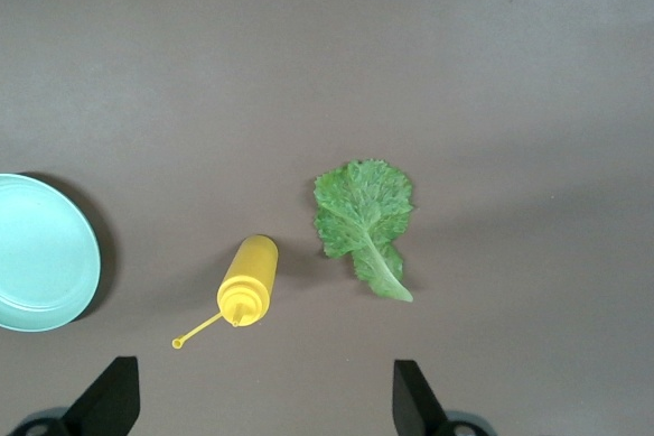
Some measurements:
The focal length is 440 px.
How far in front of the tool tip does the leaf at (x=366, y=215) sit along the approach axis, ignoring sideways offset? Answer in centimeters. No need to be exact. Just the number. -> 33
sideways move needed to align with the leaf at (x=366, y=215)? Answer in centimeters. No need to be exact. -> 9 to the right
